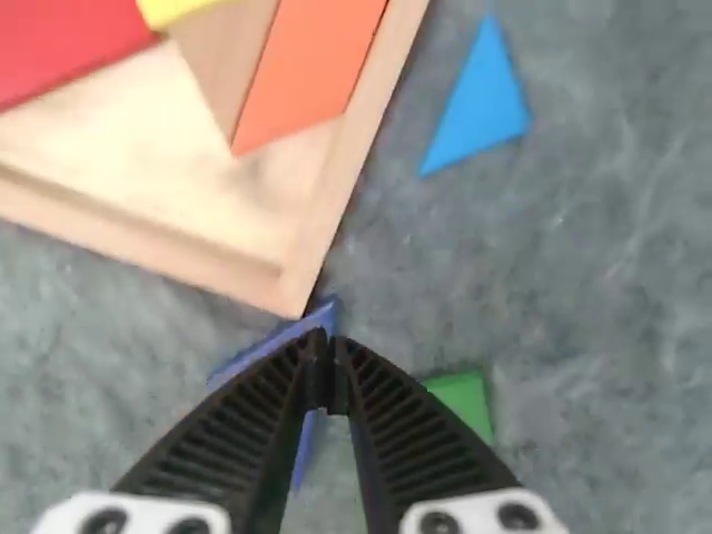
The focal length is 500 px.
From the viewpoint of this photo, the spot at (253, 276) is 15.0 cm away.
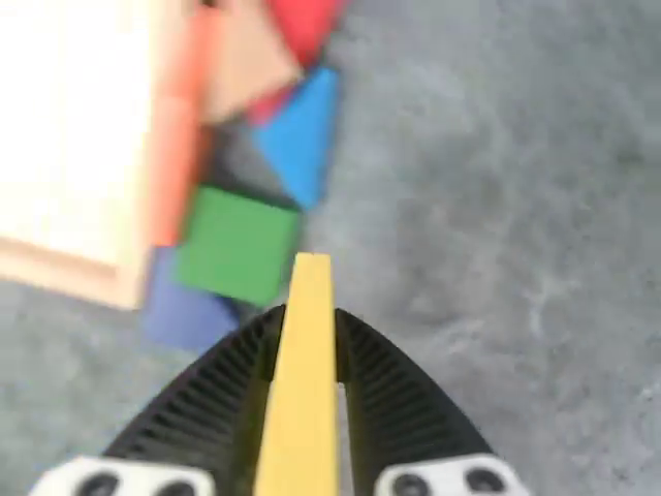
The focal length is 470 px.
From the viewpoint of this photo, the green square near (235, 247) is 16.8 cm away.
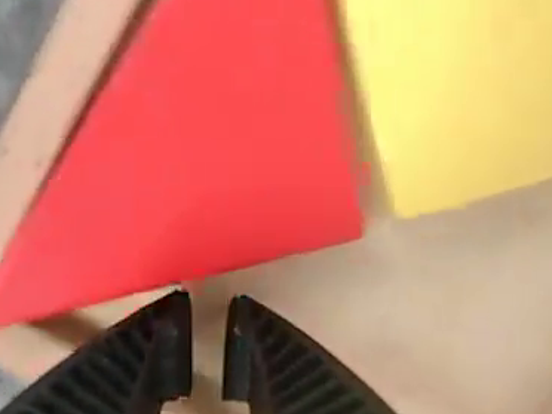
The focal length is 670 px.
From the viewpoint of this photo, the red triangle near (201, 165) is 11.1 cm away.
